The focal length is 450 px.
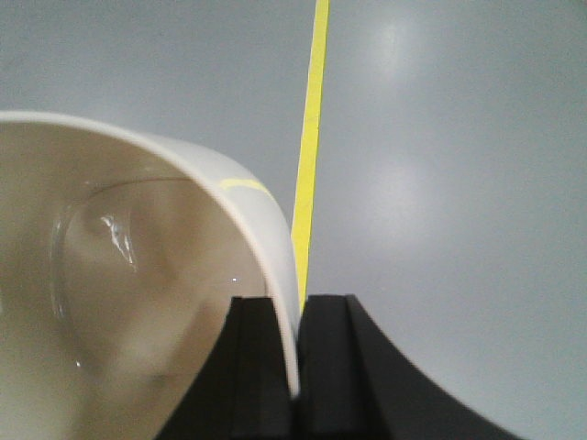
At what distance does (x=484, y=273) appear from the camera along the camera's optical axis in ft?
3.908

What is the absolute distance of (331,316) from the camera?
102 mm

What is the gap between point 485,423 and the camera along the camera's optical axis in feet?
0.217

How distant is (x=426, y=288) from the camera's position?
1166 millimetres

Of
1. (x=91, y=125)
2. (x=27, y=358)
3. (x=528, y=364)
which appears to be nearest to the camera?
(x=91, y=125)

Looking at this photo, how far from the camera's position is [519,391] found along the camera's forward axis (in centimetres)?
109.4

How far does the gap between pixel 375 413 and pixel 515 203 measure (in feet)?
4.455

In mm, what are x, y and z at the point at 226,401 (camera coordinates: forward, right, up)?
(77, -11, -33)

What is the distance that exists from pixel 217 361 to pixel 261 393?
0.039ft

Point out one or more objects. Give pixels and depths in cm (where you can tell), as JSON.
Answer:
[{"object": "grey floor", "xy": [459, 183]}, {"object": "white bin", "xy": [120, 276], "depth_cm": 19.3}]

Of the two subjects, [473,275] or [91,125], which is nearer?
[91,125]

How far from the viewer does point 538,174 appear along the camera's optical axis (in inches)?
52.83

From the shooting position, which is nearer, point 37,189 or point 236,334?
point 236,334

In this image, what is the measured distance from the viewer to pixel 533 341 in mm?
1140

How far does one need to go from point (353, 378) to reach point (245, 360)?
21mm

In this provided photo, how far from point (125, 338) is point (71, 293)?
29 mm

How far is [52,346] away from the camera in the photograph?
181 millimetres

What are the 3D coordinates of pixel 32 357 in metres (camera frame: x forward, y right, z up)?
(0.174, -0.099, -0.058)
